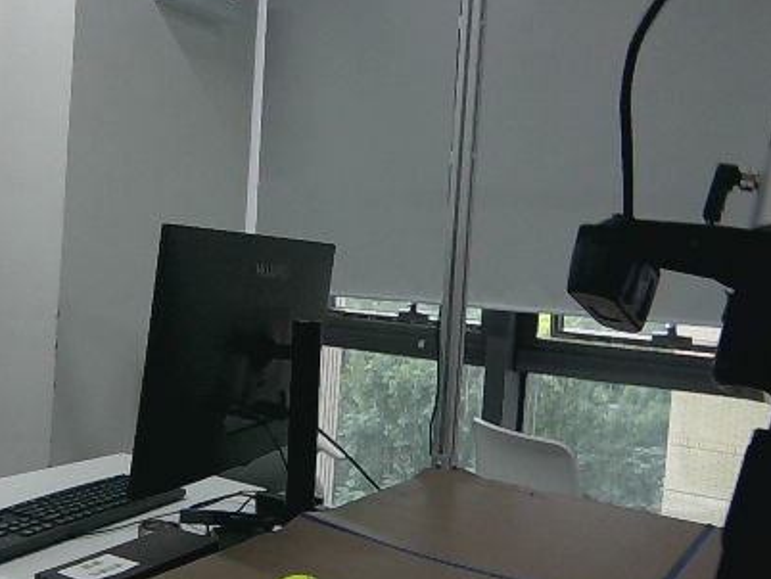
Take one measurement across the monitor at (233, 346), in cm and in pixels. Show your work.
True size ~ 32.4 cm
Opposite edges: (217, 475), (248, 233)
Size in the image = sqrt((248 - 217)**2 + (475 - 233)**2) = 244 px
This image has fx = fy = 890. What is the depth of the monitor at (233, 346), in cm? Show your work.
Distance = focal length * true size / size in the image = 890 * 32.4 / 244 = 118.2 cm
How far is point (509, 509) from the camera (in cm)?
118.4
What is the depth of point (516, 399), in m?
2.791
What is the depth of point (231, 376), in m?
1.182
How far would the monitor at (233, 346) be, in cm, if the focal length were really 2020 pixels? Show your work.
Distance = focal length * true size / size in the image = 2020 * 32.4 / 244 = 268.2 cm
